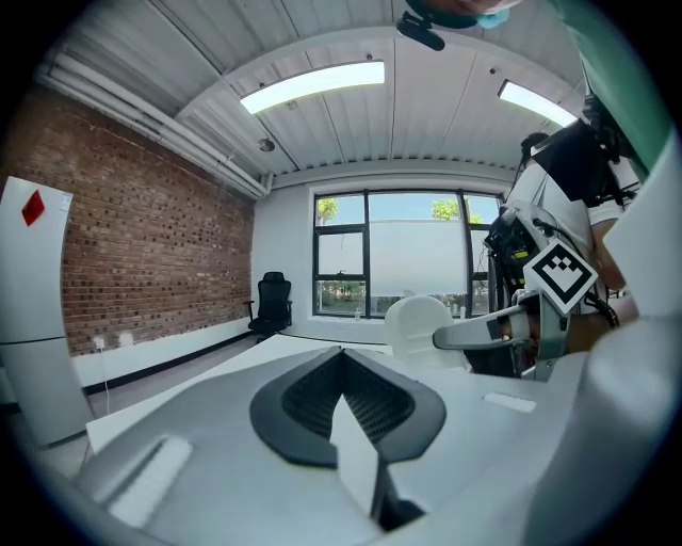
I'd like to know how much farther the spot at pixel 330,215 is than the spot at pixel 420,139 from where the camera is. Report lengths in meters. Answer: 1.09 meters.
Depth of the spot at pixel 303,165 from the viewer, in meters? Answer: 2.31 meters.
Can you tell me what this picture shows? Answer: It's a fisheye view past a gripper over a white table, in a room with a brick wall, large windows, a black office chair and, on the right, a person beside some equipment bearing a black-and-white square marker.
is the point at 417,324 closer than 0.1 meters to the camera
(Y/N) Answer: N.
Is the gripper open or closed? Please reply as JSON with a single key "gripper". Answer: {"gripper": "closed"}
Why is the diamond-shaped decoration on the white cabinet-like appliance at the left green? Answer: It isn't green; the diamond-shaped decoration is red.
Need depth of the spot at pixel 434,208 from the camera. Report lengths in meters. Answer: 2.37 meters.
